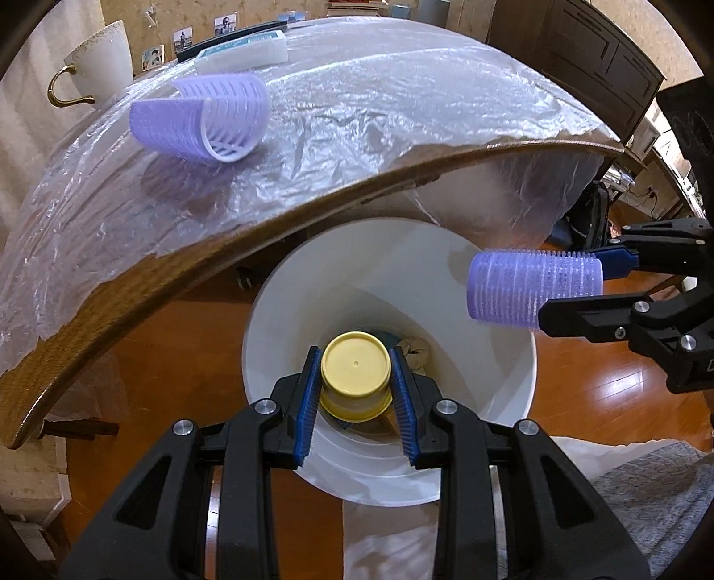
### How far away from the viewer does the surface at x=281, y=82 sit (inches)?
5.3 inches.

### How far away from the viewer does the open white bin near x=285, y=294 sit (inches)?
9.0 inches.

### Estimate the camera's range to the small yellow cup near x=355, y=370. (in inches)
3.3 inches.

### Tell me the distance from the viewpoint to the wooden table near x=267, y=222. (in inches)
3.5 inches.

### depth of the roller near x=533, y=287
(in inches)
4.1 inches.

### Which is closest to the camera between the surface at x=536, y=134 and the surface at x=422, y=235?
The surface at x=536, y=134.

